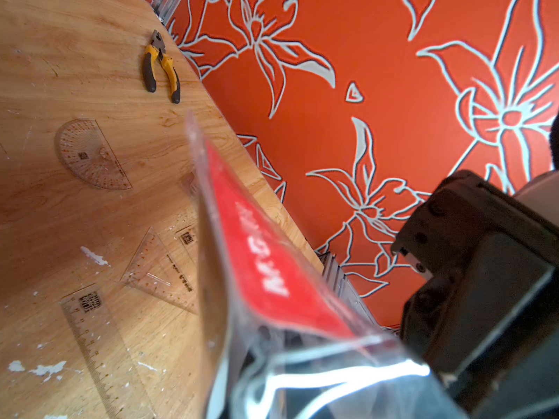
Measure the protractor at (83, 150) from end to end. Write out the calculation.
True size ≈ 8.6 cm
Edges: (68, 122), (105, 188)
Size in the image = √((105 - 68)² + (188 - 122)²) = 76 px
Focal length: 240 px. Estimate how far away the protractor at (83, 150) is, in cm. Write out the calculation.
Depth = focal length · true size / size in the image = 240 · 8.6 / 76 = 27.2 cm
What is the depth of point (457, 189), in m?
0.11
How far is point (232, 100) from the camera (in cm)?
61.0
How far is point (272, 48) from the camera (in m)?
0.54
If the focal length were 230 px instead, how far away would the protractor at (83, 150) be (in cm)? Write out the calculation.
Depth = focal length · true size / size in the image = 230 · 8.6 / 76 = 26.0 cm
